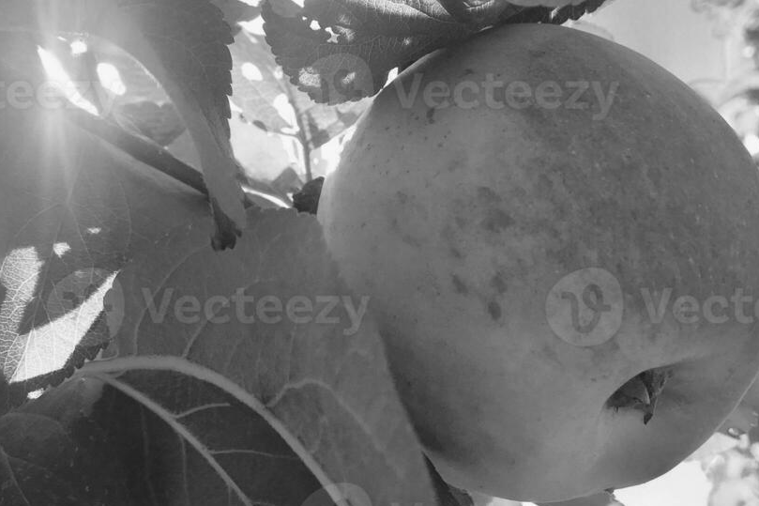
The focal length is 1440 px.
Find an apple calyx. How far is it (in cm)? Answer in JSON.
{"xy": [641, 392], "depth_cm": 21.8}
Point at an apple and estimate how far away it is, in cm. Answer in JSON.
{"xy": [557, 261], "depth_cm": 20.2}
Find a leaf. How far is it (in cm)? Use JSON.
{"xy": [60, 236], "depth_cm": 24.5}
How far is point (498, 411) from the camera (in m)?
0.206
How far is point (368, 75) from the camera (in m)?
0.232
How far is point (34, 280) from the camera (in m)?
0.239
